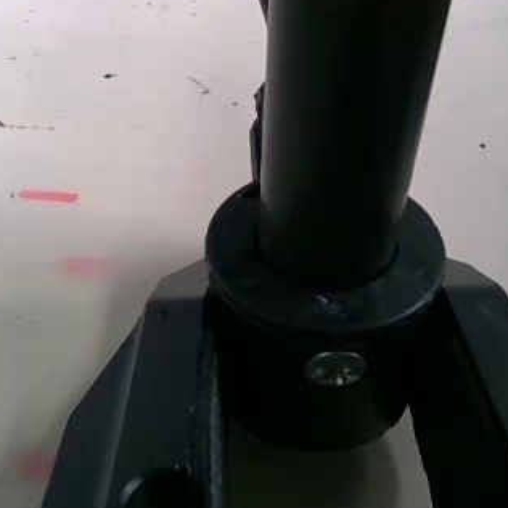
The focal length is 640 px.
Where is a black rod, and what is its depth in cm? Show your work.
Pixel: (360, 61)
Endpoints: (269, 49), (436, 58)
Size in pixels = √((436 - 269)² + (58 - 49)²) = 167 px
Real size ≈ 1.6 cm
Distance = focal length · real size / size in pixels = 640 · 1.6 / 167 = 6.1 cm
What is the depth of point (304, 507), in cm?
8.3
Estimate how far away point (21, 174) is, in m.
0.12
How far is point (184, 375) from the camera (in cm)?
6.4
